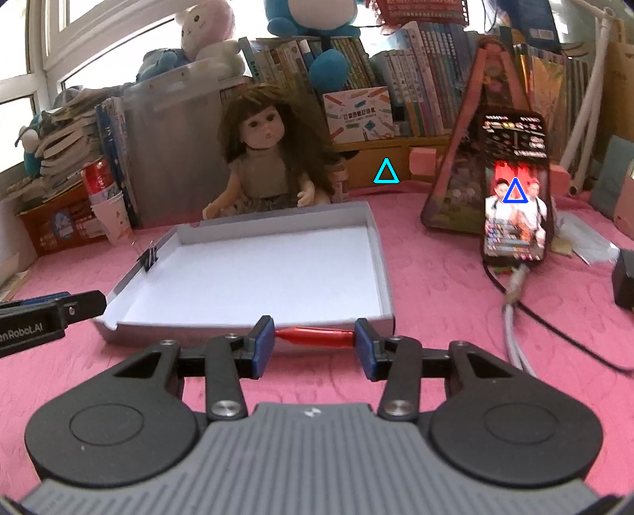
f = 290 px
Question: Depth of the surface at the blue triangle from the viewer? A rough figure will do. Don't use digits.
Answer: Twenty-five centimetres.

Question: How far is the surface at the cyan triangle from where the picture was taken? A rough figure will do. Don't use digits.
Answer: Fifty-one centimetres.

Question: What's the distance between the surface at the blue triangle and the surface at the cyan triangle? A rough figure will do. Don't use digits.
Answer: Twenty-eight centimetres.

